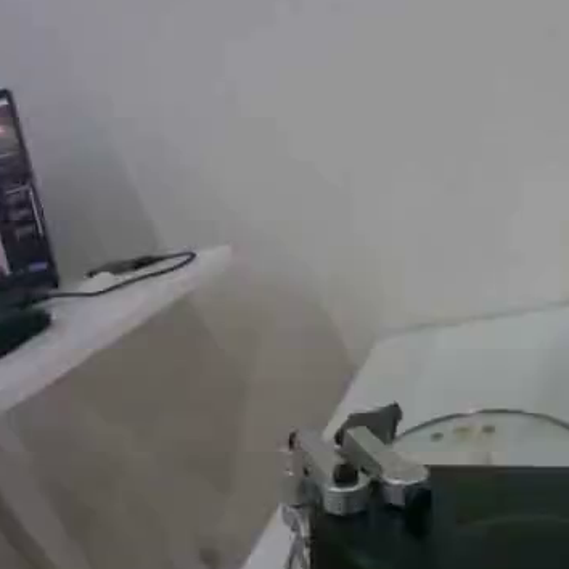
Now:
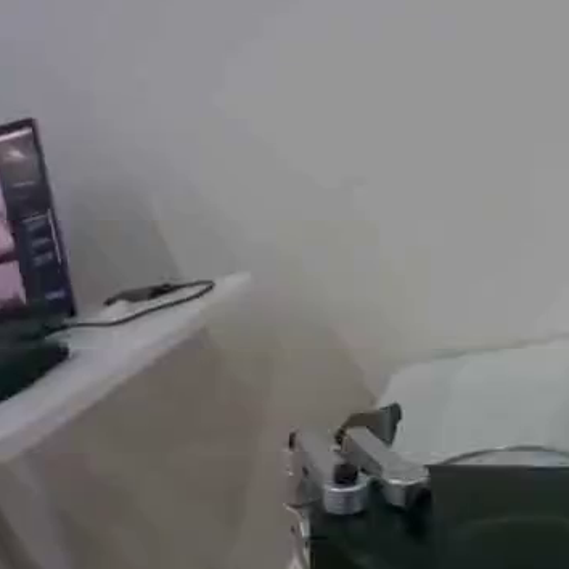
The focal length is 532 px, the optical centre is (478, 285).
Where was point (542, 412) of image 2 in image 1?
[516, 378]
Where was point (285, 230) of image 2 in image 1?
[267, 204]
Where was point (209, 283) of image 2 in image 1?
[190, 255]
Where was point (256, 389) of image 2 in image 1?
[241, 362]
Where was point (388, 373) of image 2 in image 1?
[367, 347]
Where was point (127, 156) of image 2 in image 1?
[107, 130]
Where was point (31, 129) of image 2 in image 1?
[6, 101]
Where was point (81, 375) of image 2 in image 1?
[63, 341]
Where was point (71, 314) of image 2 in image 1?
[54, 285]
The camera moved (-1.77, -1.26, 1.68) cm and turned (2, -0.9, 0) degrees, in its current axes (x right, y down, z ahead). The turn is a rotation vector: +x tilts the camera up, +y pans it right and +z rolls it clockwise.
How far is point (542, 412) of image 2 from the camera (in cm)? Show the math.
Match in image 1: (516, 378)
Lens distortion: small
With the camera's turn undone = (516, 378) rotated by (-2, 0.9, 0) degrees = (525, 397)
Disparity in x = 525 - 542 = -17 px
Pixels from centre = 525 - 478 = 47 px
Depth = (focal length * move right - pixels from centre * move ahead) / disparity = (532 * (-1.77) - 47 * 1.68) / (-17) = (-941.64 - 78.96) / (-17) = -1020.6 / (-17) = 60.0 cm
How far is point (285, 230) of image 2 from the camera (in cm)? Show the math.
Match in image 1: (267, 204)
Lens distortion: small
With the camera's turn undone = (267, 204) rotated by (-2, 0.9, 0) degrees = (278, 223)
Disparity in x = 278 - 285 = -7 px, too small to triangulate
Depth ~ 80.1 cm
